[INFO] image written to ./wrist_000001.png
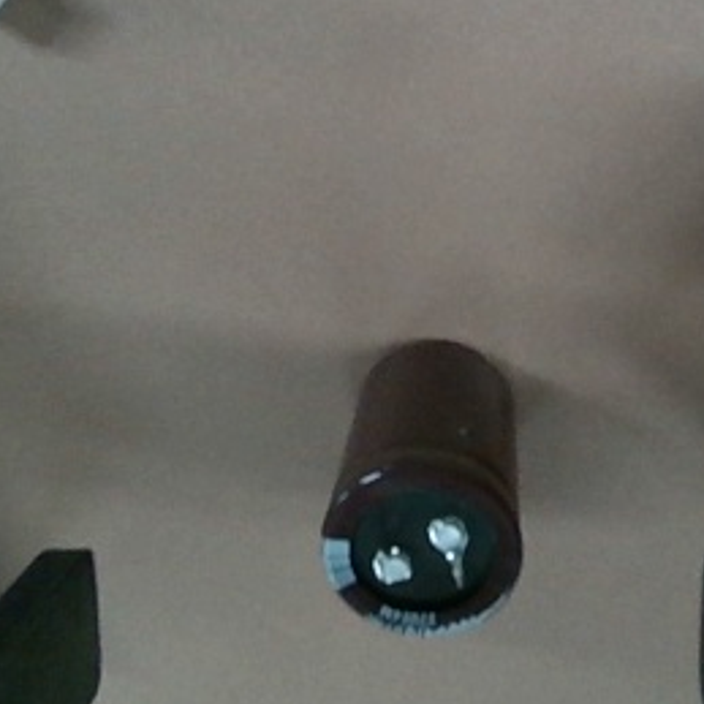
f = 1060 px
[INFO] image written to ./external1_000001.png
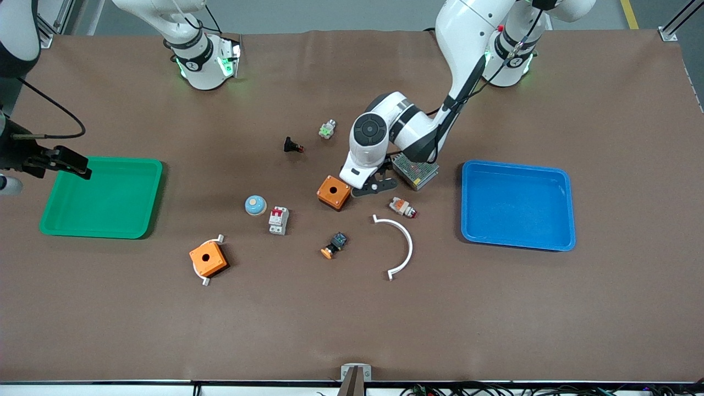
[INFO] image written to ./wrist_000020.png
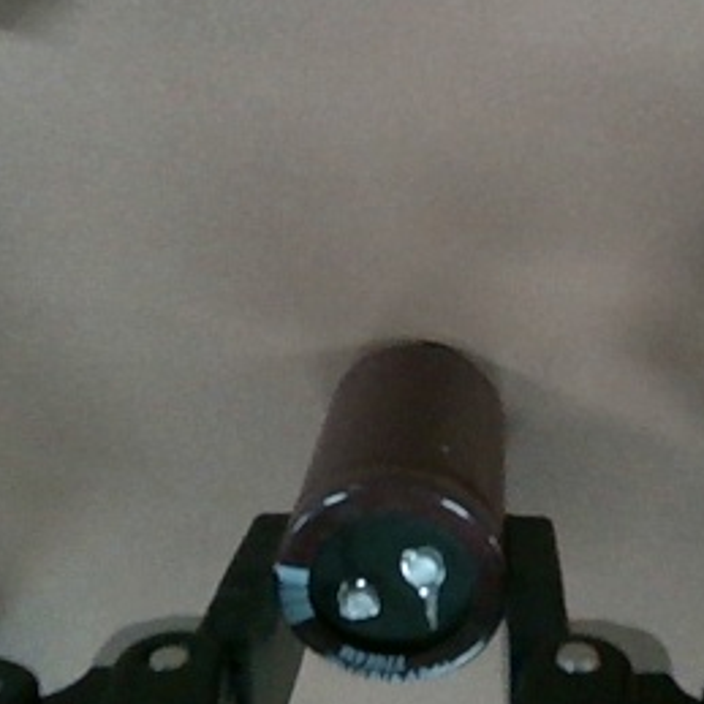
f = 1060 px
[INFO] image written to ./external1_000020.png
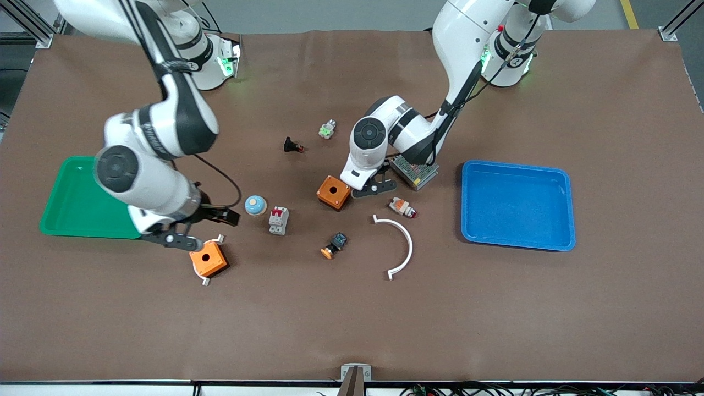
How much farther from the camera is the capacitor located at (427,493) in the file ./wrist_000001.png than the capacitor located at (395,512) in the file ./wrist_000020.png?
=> 0.021 metres
